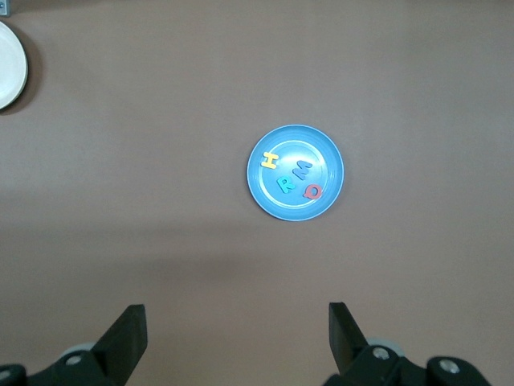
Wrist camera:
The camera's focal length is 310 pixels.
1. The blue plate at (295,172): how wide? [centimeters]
19.6 centimeters or so.
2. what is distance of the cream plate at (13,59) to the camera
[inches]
I'd say 25.5 inches.
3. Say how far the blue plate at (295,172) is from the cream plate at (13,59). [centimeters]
approx 63.8 centimeters
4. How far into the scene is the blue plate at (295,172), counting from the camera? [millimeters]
Roughly 653 millimeters.
